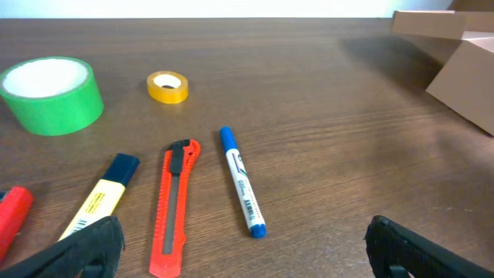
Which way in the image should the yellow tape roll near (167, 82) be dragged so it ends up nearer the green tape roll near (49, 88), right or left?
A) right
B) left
B
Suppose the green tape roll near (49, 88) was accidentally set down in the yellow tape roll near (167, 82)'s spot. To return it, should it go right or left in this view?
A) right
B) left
B
